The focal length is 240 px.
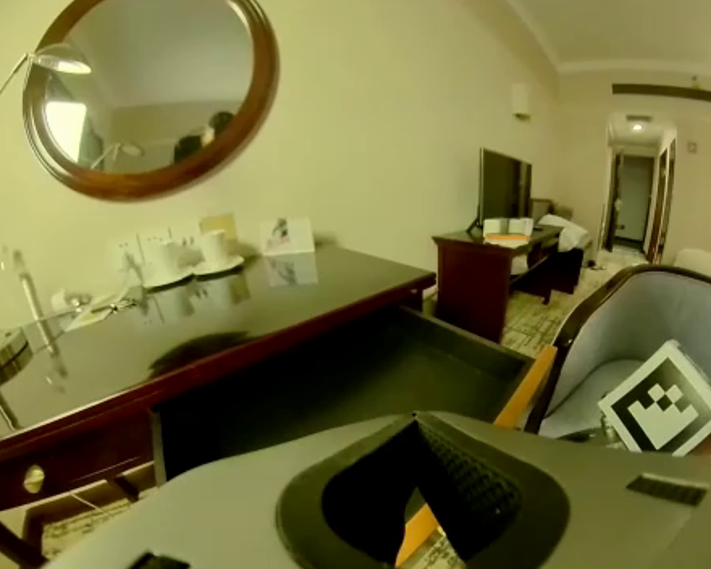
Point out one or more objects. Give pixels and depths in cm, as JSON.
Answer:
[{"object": "glossy dark desk", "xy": [223, 316], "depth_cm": 40.3}]

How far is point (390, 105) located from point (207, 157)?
770 millimetres

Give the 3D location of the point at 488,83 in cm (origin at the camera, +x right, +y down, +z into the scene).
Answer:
(83.9, -142.4, 125.1)

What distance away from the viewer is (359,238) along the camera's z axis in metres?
1.038

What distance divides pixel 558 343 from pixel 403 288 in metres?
0.437

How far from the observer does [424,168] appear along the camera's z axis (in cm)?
113.3

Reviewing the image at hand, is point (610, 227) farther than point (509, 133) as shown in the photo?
Yes

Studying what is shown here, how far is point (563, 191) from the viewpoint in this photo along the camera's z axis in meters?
2.321

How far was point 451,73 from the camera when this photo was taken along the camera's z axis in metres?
1.070

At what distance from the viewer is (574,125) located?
1981 mm

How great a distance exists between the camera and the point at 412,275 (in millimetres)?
502

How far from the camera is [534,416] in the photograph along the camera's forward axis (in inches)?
20.67

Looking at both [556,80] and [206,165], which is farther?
[556,80]

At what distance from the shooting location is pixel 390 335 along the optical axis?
18.42 inches

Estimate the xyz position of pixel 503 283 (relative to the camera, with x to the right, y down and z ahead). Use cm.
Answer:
(69.0, -0.7, 101.4)

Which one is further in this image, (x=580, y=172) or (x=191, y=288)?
(x=580, y=172)

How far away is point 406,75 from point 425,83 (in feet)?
0.446

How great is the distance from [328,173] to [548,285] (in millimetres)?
2065
